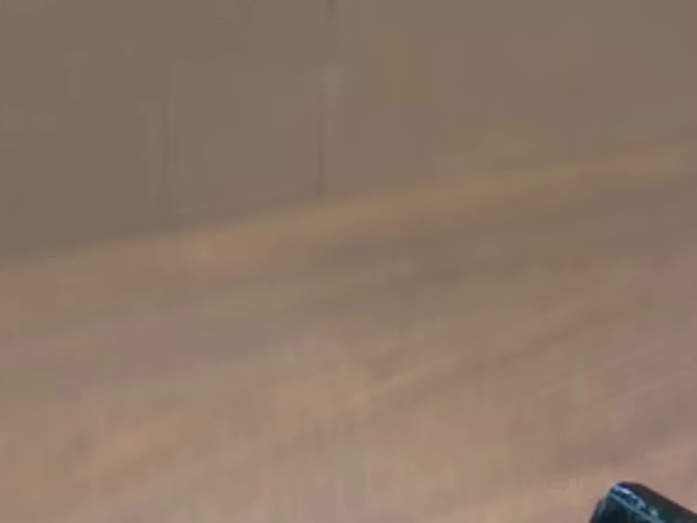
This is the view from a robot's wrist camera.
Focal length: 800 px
- 3D distance between the point at (585,163) and the point at (656,386): 39 cm
- 3D distance between the point at (656,126) and the point at (619,376): 49 cm
- 3D distance between the point at (241,168) and the point at (656,35): 45 cm
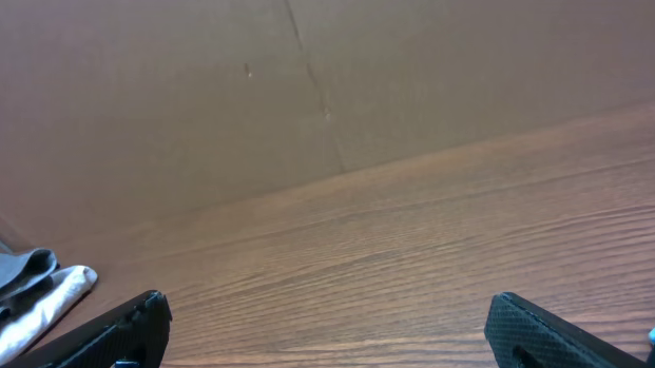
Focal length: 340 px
- 3D distance between the point at (192,355) and the point at (547,252): 37 cm
- 3D distance between the grey shorts near (19,272) and the point at (639,147): 85 cm
- 3D distance between the point at (332,191) and the brown wall near (309,81): 19 cm
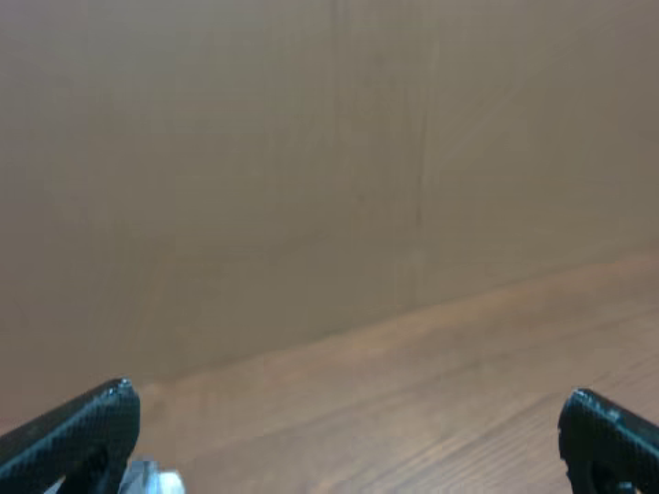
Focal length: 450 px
- 3D distance between the plain brown wall near (323,163) and the point at (371,174): 8 cm
- 3D distance between the point at (249,158) and the point at (85,291): 27 cm
- 3D distance between the point at (404,218) and the point at (349,195): 11 cm
